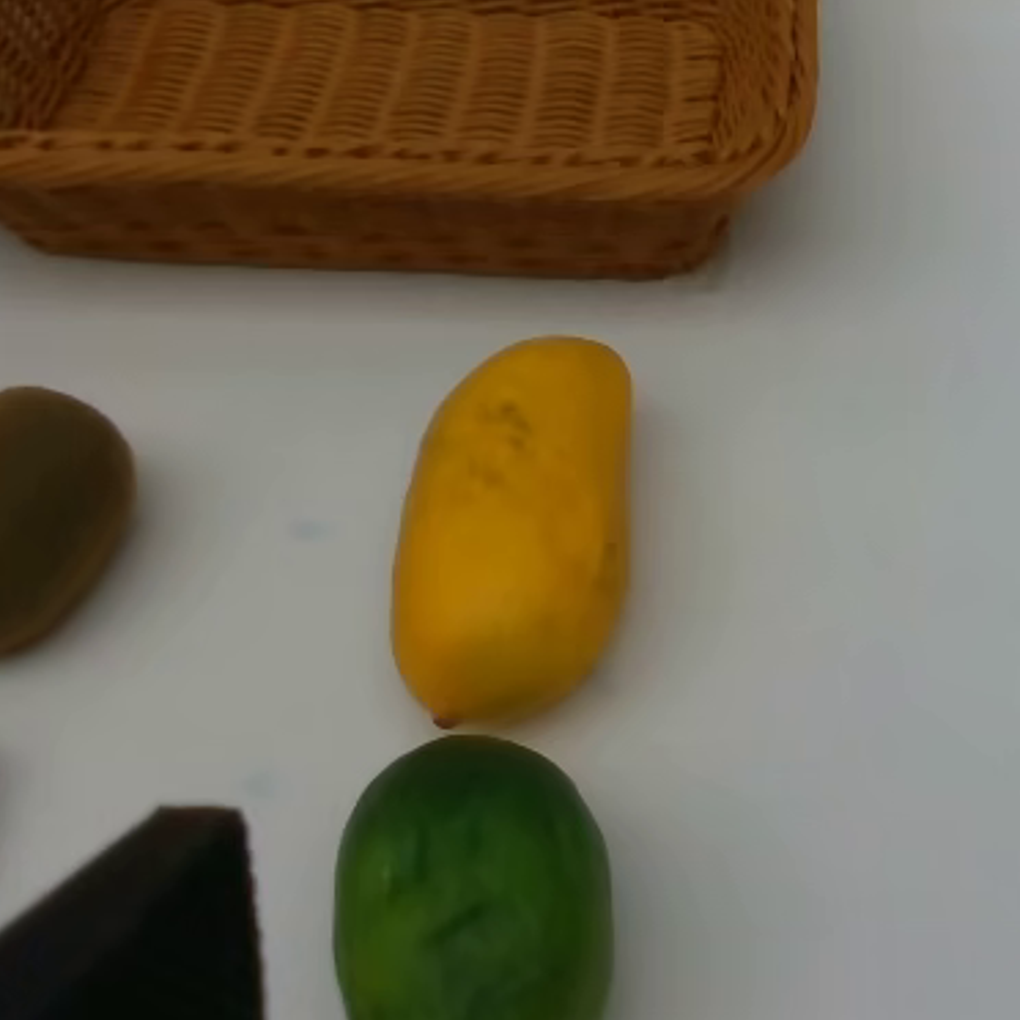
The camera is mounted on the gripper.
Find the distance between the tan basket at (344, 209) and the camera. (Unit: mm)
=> 488 mm
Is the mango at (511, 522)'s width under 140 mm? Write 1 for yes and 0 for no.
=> 1
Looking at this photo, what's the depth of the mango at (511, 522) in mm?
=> 406 mm
